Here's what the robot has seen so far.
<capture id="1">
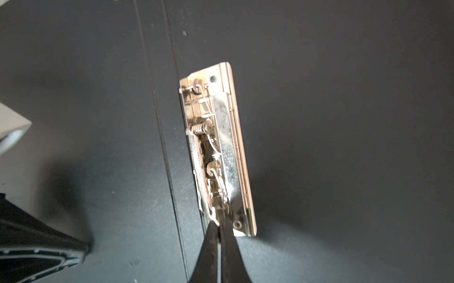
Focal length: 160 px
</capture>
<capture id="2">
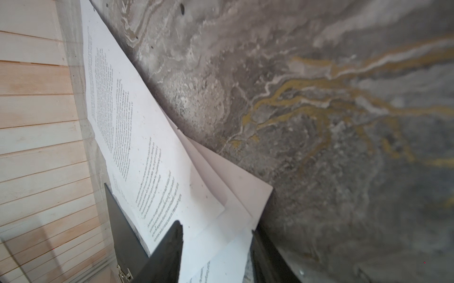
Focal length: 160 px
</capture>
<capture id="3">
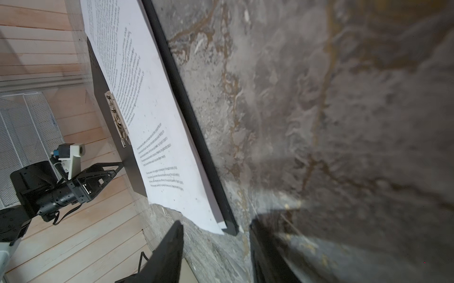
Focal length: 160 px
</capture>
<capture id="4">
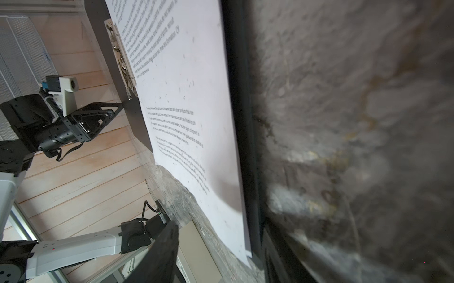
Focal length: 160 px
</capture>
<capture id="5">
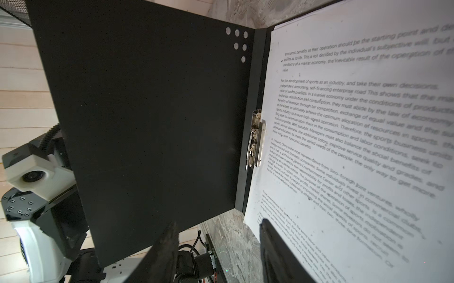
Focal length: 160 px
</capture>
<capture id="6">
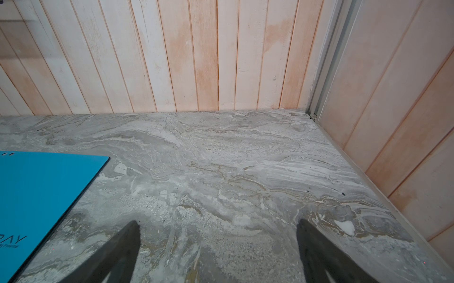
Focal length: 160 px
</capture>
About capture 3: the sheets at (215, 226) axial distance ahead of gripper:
19 millimeters
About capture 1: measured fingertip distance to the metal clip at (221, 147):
46 millimeters
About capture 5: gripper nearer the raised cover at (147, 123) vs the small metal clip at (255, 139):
the raised cover
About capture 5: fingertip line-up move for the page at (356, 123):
right: 113 millimeters, then up: 41 millimeters
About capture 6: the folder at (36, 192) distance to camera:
258 millimeters
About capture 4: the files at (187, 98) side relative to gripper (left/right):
left
